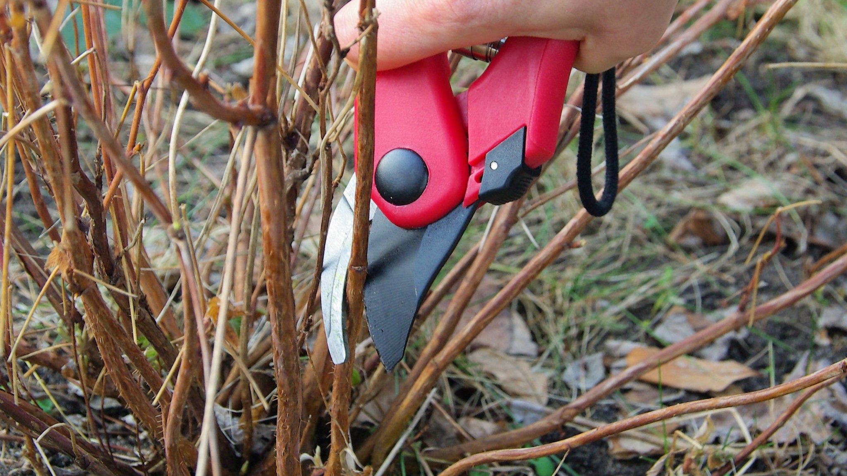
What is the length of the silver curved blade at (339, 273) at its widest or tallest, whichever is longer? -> Looks like 5.8 centimetres.
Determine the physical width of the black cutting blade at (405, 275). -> The black cutting blade at (405, 275): about 2.1 centimetres.
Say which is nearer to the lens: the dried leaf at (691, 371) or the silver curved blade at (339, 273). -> The silver curved blade, by the look of it.
